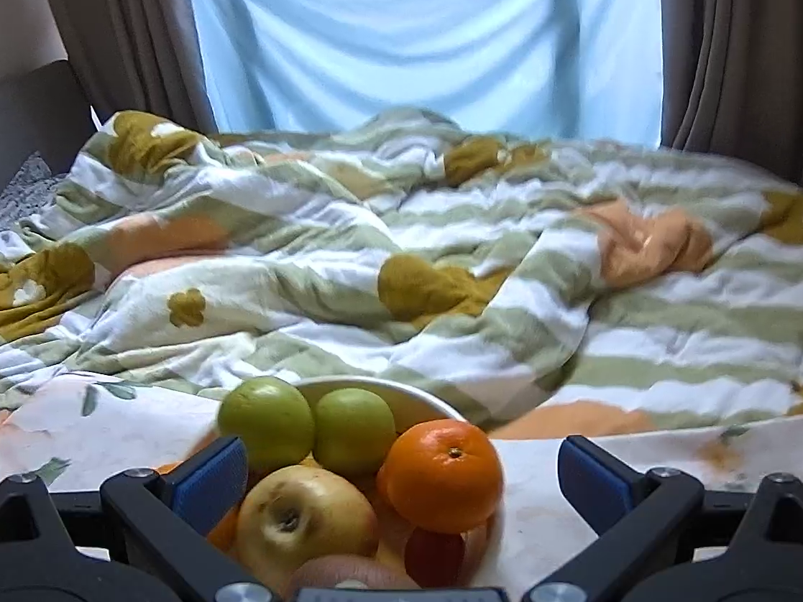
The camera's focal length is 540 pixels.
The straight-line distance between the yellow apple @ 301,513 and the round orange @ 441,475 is seven centimetres.
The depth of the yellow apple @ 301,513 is twenty-three centimetres.
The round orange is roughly six centimetres across.
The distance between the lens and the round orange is twenty-three centimetres.
